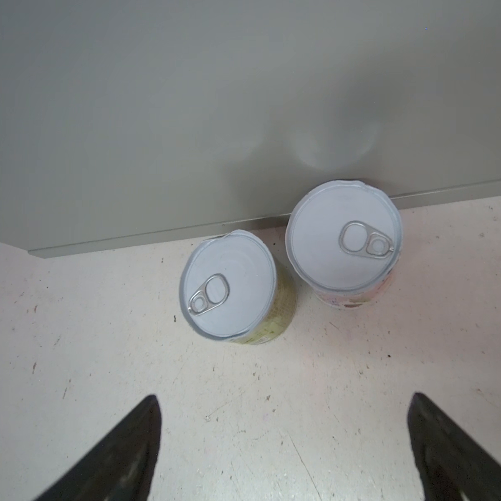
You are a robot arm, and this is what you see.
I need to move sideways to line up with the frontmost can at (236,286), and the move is 1.1 inches to the left.
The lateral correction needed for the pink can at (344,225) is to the right.
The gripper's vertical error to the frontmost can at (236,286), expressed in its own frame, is 0.9 inches down.
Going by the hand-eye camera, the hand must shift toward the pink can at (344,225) up.
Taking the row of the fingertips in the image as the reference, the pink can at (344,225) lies above it.
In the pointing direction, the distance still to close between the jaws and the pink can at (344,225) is 4.4 inches.
